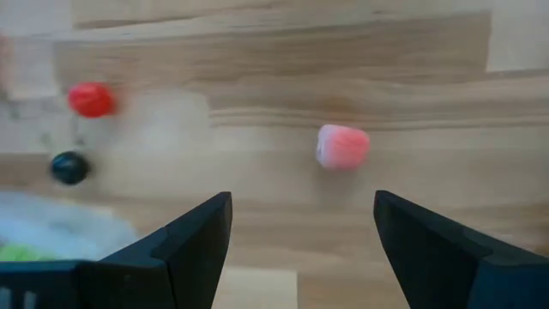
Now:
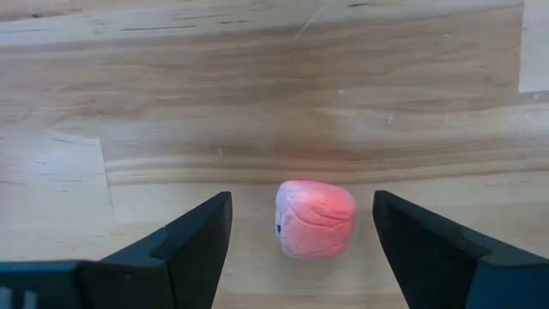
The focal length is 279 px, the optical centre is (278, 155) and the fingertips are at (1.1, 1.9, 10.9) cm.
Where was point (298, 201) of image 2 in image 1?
[332, 137]
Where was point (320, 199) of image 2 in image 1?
[347, 137]
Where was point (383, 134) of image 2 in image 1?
[392, 97]
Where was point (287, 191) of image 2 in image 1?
[326, 132]
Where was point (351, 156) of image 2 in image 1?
[369, 111]
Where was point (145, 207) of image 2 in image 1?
[235, 141]
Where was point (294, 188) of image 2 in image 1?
[330, 130]
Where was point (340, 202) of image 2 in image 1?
[360, 139]
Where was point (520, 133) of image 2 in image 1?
[488, 99]
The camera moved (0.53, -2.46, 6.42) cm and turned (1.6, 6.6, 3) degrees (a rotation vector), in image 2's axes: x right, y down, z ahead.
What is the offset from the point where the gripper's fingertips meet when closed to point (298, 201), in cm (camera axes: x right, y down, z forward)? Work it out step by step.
Match in image 1: (332, 137)
Lens distortion: small
Corrected for the turn = (332, 137) rotated by (-1.6, -6.6, -3) degrees = (298, 143)
Parallax in y = 143 − 201 = -58 px
Pixels from centre = 143 − 155 = -12 px
Depth = (focal length × move down − pixels from centre × move ahead) ÷ parallax = (279 × (-2.46) − (-12) × 6.42) ÷ (-58) = (-686.34 − (-77.04)) ÷ (-58) = -609.3 ÷ (-58) = 10.5 cm
Right of the camera = (x − centre x) × depth ÷ focal length = (298 − 278) × 10.5 ÷ 279 = 0.8 cm
Down from the camera = (y − centre y) × depth ÷ focal length = (201 − 155) × 10.5 ÷ 279 = 1.7 cm
From the fingertips = (right, down, depth) − fingertips = (0.8, 1.7, 10.5) − (1.1, 1.9, 10.9) = (-0.3, -0.2, -0.4) cm
If I closed now, would that point be between the fingertips? yes
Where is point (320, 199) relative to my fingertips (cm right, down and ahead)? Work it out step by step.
Match in image 1: (347, 137)
Lens distortion: small
Corrected for the turn = (347, 137) rotated by (-1.6, -6.6, -3) degrees = (313, 142)
Parallax in y = 142 − 199 = -57 px
Pixels from centre = 142 − 155 = -13 px
Depth = (focal length × move down − pixels from centre × move ahead) ÷ parallax = (279 × (-2.46) − (-13) × 6.42) ÷ (-57) = (-686.34 − (-83.46)) ÷ (-57) = -602.88 ÷ (-57) = 10.6 cm
Right of the camera = (x − centre x) × depth ÷ focal length = (320 − 278) × 10.6 ÷ 279 = 1.6 cm
Down from the camera = (y − centre y) × depth ÷ focal length = (199 − 155) × 10.6 ÷ 279 = 1.7 cm
From the fingertips = (right, down, depth) − fingertips = (1.6, 1.7, 10.6) − (1.1, 1.9, 10.9) = (0.5, -0.2, -0.3) cm
If I closed now, would that point be between the fingertips? yes
